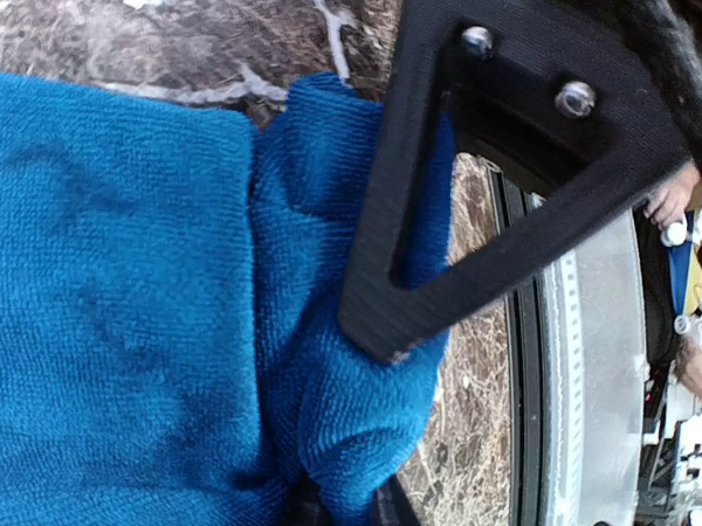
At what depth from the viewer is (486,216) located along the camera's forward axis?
0.192m

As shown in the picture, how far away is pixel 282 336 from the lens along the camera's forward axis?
85 millimetres

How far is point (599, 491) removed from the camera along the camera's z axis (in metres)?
0.307

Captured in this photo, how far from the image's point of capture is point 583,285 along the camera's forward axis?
0.933ft

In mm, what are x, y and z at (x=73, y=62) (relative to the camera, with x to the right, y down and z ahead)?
(-69, -51, 75)

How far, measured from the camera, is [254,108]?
0.365 ft

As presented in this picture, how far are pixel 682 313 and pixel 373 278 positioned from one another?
3.173ft

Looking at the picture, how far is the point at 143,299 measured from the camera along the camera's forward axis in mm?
75

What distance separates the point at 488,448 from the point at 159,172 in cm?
17.9

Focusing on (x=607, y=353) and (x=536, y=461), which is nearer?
(x=536, y=461)

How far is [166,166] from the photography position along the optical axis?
3.04 inches

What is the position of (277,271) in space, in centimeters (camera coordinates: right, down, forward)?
(-1.6, 0.2, 8.5)

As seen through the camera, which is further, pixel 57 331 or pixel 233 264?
pixel 233 264

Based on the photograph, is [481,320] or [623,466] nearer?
[481,320]

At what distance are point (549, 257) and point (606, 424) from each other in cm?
37.3

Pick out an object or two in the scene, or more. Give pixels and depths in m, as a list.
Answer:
- towel (115, 272): 0.071 m

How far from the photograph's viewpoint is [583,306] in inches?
11.01

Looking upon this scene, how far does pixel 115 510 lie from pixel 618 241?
1.741ft
